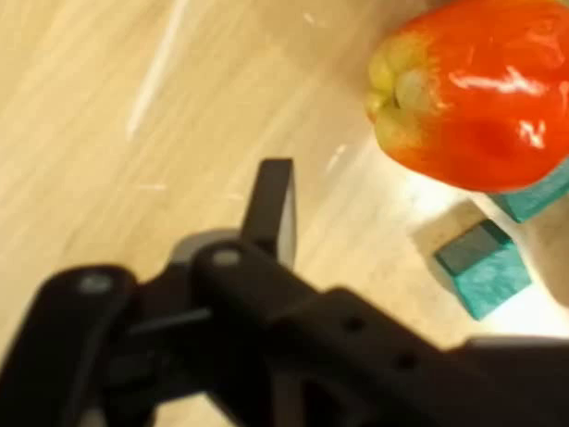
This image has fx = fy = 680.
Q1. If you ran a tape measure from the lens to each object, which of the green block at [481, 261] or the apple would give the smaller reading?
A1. The apple.

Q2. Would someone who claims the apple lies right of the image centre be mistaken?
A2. No.

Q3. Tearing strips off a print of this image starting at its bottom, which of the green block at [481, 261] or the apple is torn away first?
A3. The green block.

